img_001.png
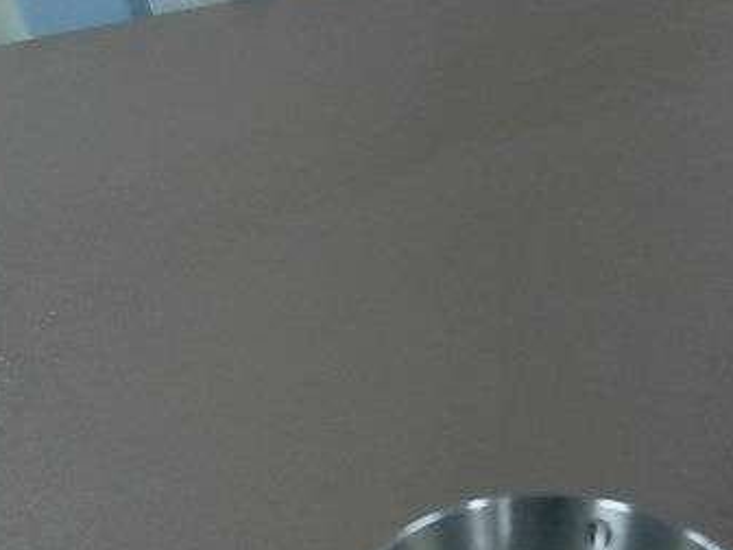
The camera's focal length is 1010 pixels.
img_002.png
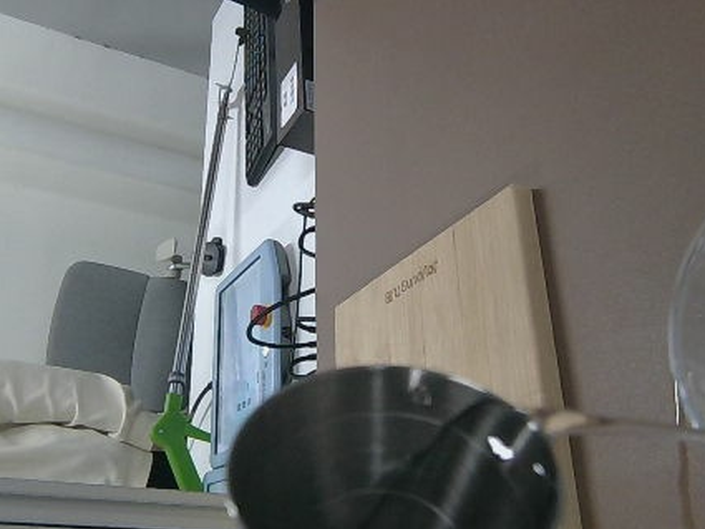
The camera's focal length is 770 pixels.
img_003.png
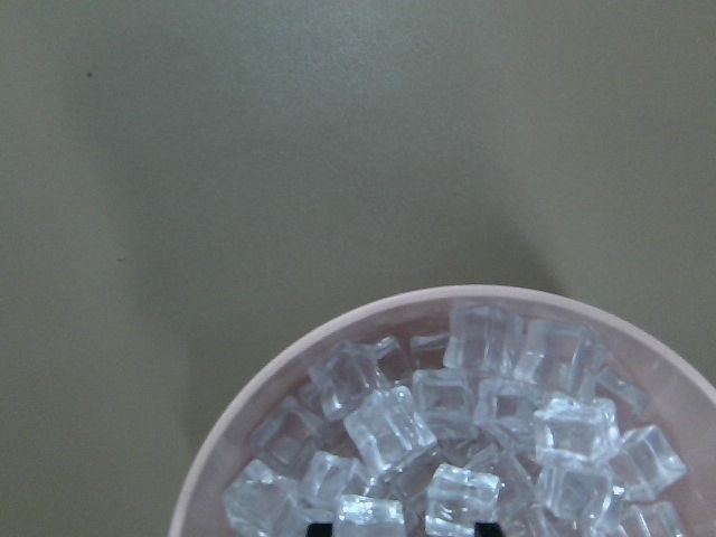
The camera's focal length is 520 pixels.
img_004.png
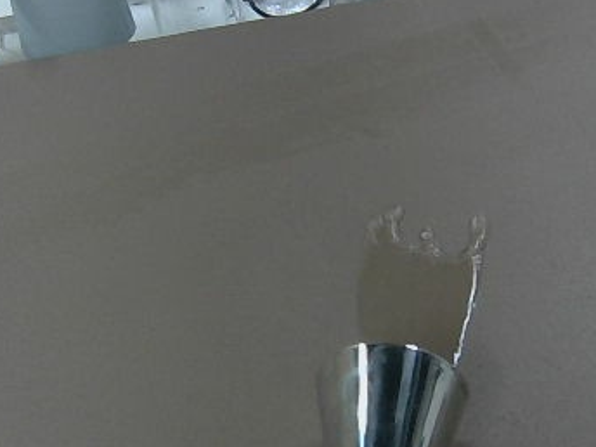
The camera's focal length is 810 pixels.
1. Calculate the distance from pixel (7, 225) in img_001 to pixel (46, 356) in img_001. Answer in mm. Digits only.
76
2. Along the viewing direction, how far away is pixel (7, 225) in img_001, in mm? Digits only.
388
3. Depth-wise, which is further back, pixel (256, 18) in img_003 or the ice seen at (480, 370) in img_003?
pixel (256, 18) in img_003
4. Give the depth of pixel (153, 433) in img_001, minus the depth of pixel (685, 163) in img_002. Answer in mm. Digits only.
-107
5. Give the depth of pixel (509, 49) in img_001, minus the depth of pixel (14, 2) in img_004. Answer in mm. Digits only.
-86
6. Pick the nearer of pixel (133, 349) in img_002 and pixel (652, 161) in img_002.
pixel (652, 161) in img_002
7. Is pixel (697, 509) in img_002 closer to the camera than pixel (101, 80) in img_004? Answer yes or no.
yes
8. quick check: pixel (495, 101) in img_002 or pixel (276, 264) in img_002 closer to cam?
pixel (495, 101) in img_002
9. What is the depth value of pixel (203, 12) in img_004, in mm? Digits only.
522
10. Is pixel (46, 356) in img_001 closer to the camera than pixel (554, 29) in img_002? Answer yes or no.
yes
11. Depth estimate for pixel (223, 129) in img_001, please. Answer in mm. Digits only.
408
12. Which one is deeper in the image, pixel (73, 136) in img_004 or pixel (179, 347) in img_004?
pixel (73, 136) in img_004
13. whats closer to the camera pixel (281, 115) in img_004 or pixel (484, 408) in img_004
pixel (484, 408) in img_004
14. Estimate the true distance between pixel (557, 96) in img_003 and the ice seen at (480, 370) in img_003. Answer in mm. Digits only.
151
